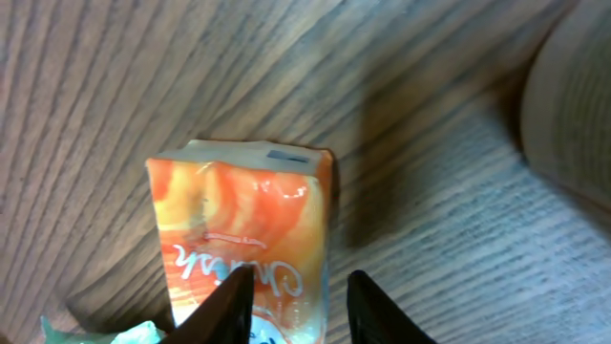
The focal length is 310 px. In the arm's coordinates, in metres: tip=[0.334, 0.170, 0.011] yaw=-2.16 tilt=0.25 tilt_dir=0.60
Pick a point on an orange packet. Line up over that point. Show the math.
Orange packet: at (243, 220)
Where the gripper would land: (301, 284)
Offset right in the image ~ -0.016 m
Offset up in the image ~ 0.023 m
Image right, in the arm's axes = (cos(yaw), sin(yaw)) = (cos(-2.16), sin(-2.16)) = (-0.556, -0.831)
Image up, in the arm's axes = (-sin(yaw), cos(yaw)) = (0.831, -0.556)
Move = offset right * image right + offset up * image up = -0.016 * (-0.556, -0.831) + 0.023 * (0.831, -0.556) = (0.028, 0.001) m
New position = tip + move = (0.334, 0.170) + (0.028, 0.001) = (0.362, 0.171) m
Length of the move = sqrt(0.028**2 + 0.001**2) = 0.028 m
Lined up before the move (within 0.02 m)? 0.028 >= 0.02, so no
